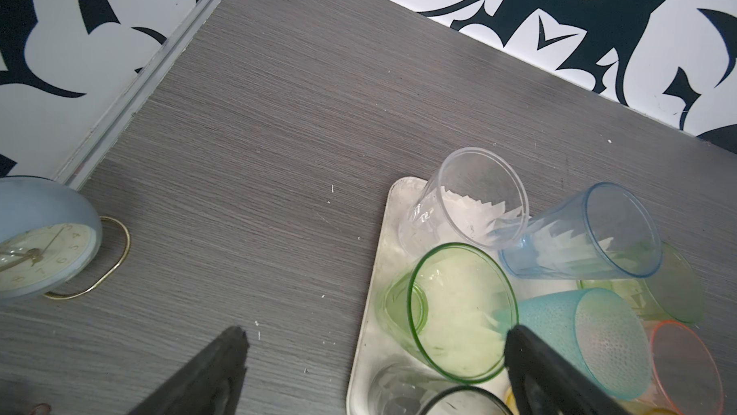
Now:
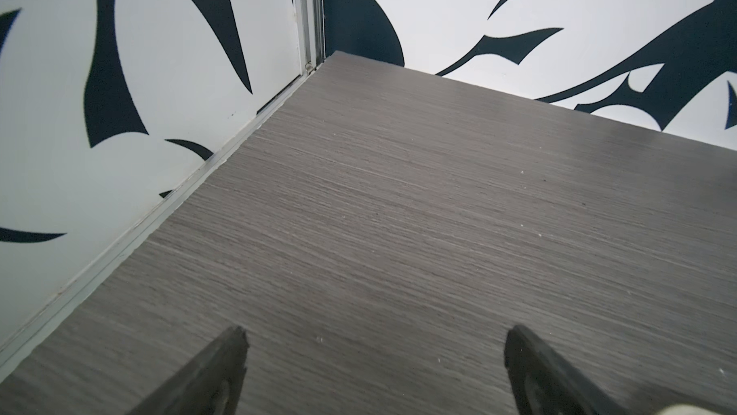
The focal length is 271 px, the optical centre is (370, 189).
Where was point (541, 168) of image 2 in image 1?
[403, 69]
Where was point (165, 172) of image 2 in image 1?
[136, 51]
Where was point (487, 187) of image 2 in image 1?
[364, 80]
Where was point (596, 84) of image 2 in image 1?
[465, 5]
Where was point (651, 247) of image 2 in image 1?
[444, 120]
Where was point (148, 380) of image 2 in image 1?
[174, 163]
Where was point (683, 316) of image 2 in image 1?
[440, 151]
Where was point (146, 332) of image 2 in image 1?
[165, 145]
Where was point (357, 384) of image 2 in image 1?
[275, 168]
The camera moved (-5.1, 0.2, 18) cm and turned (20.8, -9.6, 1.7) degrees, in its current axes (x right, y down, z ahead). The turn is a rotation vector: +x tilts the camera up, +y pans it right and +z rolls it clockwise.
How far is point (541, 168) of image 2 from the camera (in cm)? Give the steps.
In image 1: (403, 69)
Lens distortion: small, but non-square pixels can throw off triangulation
Estimated depth ~ 28.0 cm
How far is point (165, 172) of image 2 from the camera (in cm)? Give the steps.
In image 1: (136, 51)
Lens distortion: small, but non-square pixels can throw off triangulation
Estimated depth ~ 25.6 cm
